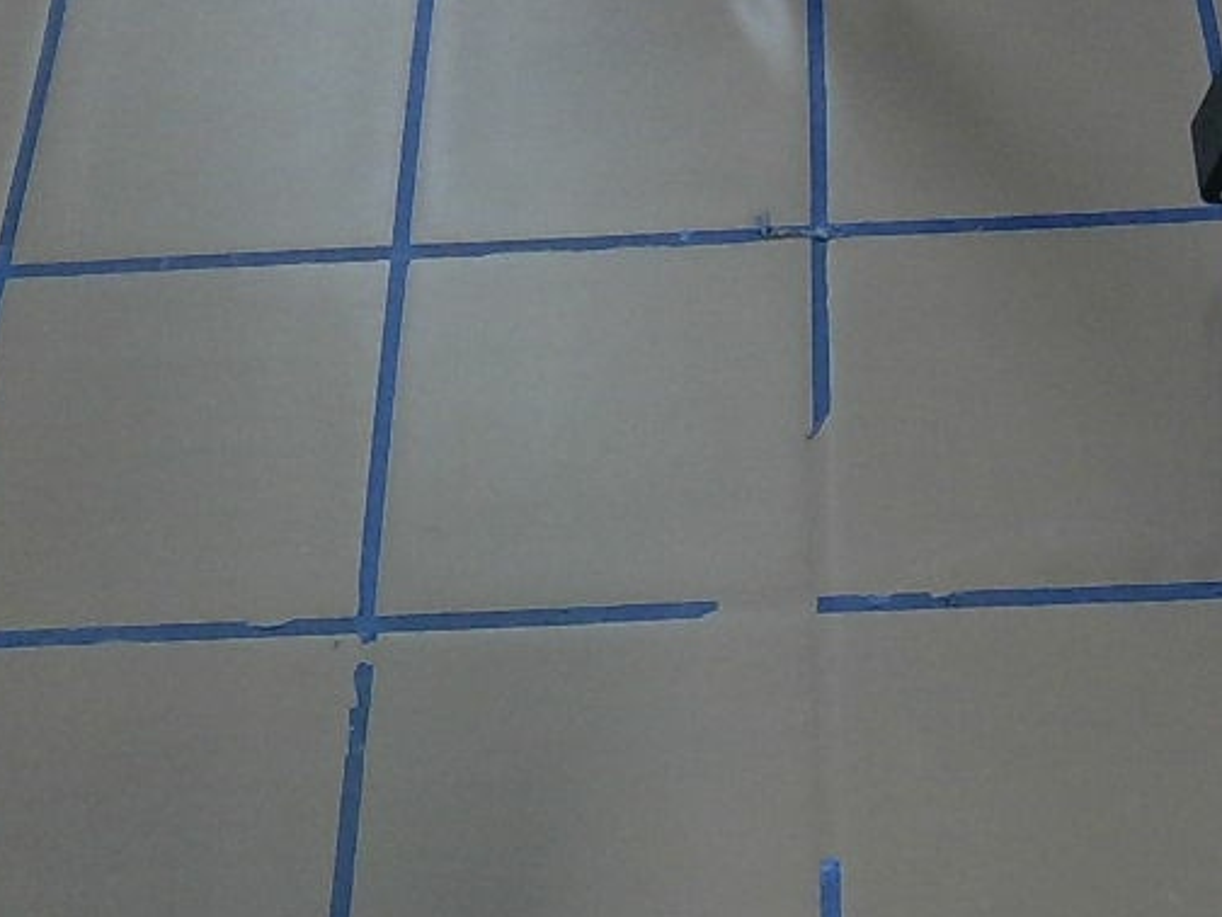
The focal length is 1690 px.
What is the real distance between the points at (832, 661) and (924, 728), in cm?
5.9
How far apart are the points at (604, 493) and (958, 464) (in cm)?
19.2
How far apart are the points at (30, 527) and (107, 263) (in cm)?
17.5
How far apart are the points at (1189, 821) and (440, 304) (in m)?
0.51
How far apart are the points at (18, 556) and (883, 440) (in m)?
0.48
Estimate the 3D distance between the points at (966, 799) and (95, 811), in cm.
44.0
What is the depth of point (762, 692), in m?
0.86
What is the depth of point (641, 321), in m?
0.96
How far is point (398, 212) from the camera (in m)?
1.00
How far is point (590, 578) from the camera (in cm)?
90.0
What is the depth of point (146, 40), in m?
1.08
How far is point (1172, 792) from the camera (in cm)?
83.3
